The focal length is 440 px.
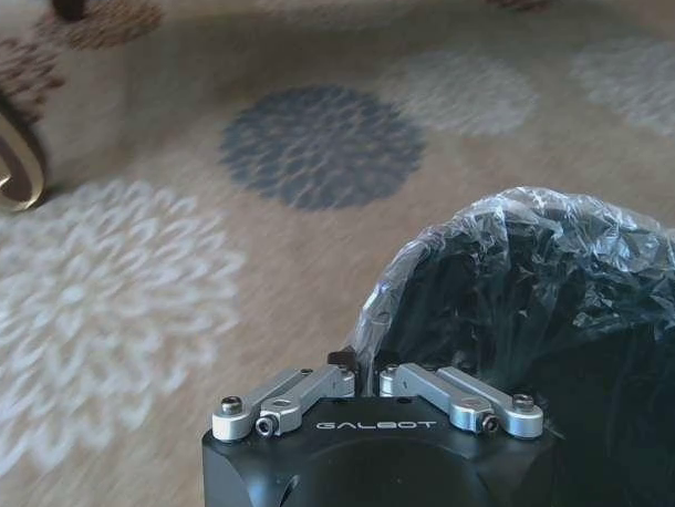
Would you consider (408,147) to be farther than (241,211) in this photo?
Yes

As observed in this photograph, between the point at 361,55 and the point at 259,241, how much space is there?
0.602 m

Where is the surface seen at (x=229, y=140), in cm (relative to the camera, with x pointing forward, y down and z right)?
(80.7, -20.9, -19.8)

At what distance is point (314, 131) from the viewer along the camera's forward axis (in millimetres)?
830

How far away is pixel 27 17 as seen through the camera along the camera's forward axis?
1112 millimetres

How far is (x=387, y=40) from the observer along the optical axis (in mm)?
1078

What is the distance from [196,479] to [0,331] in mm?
327

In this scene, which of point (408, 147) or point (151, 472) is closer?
point (151, 472)

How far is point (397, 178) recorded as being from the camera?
748 millimetres

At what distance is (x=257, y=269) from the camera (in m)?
0.619

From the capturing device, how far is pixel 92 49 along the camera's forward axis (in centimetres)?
101.7

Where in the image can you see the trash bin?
[502, 309]

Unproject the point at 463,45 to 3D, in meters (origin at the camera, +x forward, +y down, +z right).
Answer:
(1.063, -0.505, 0.306)

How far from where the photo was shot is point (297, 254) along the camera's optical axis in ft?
2.093

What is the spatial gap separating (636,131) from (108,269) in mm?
977

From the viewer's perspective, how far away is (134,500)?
430 millimetres

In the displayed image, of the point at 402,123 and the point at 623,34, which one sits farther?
the point at 623,34

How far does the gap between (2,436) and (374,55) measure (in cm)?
97.1
